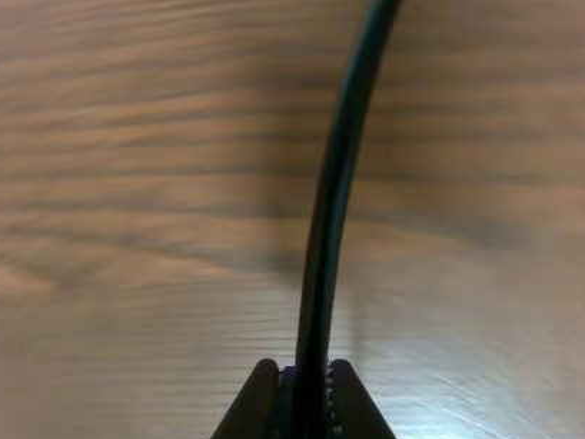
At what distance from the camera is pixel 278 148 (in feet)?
0.57

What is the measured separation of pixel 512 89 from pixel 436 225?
54 millimetres

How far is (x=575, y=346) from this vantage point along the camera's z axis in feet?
0.51

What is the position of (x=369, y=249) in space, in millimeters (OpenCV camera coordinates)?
(28, 11, 168)

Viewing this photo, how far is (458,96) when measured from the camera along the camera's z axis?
0.533ft

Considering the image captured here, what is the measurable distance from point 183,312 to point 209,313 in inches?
0.41

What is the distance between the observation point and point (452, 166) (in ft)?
0.53

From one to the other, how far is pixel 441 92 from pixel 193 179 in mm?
97

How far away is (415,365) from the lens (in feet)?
0.54

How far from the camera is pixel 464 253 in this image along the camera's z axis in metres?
0.16

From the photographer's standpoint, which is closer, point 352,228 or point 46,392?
point 352,228

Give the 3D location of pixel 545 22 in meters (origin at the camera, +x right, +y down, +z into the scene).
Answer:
(0.088, -0.068, 0.157)

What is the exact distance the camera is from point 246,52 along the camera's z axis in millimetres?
177

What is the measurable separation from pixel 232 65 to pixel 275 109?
0.02 meters

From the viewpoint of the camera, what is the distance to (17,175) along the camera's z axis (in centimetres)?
19.4

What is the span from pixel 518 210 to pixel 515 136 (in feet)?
0.09

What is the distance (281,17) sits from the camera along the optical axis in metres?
0.17

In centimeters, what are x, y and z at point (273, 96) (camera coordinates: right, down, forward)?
(-0.7, -4.6, 17.4)

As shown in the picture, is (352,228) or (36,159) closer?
(352,228)

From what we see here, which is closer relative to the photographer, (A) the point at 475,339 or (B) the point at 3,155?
(A) the point at 475,339

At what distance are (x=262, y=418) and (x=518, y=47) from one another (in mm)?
151
